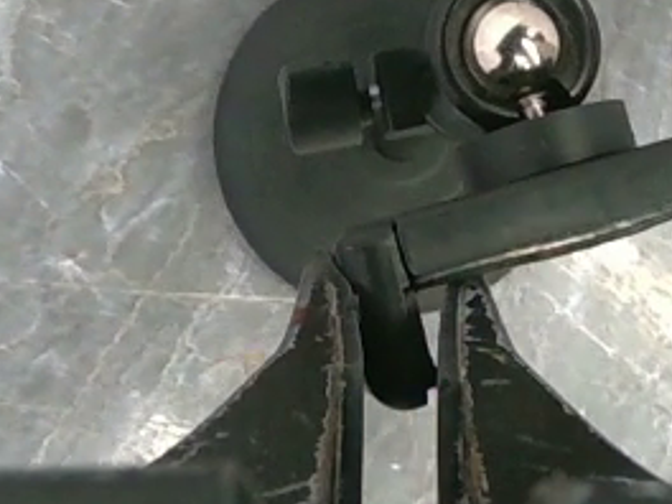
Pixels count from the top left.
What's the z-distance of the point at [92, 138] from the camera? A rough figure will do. About 13 inches from the camera.
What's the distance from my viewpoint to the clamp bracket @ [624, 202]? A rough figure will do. Maybe 5 inches.
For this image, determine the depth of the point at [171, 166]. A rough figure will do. Looks like 13 inches.
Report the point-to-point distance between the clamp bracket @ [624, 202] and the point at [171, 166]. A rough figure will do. 8 inches
